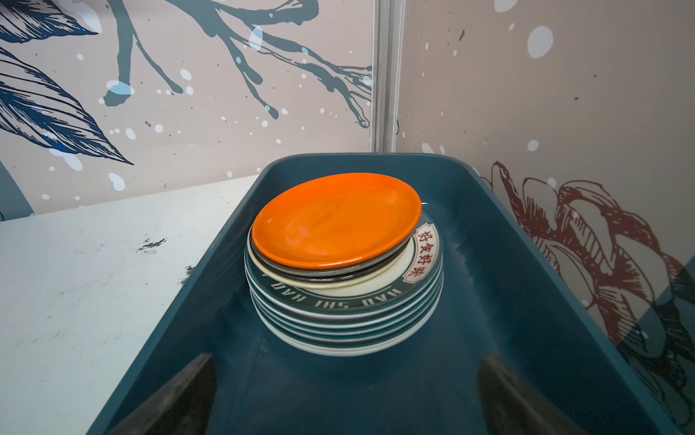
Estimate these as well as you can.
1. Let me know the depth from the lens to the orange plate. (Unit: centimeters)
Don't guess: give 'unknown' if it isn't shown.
Around 23.8 cm
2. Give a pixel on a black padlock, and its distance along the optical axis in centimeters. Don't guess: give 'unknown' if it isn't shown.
unknown
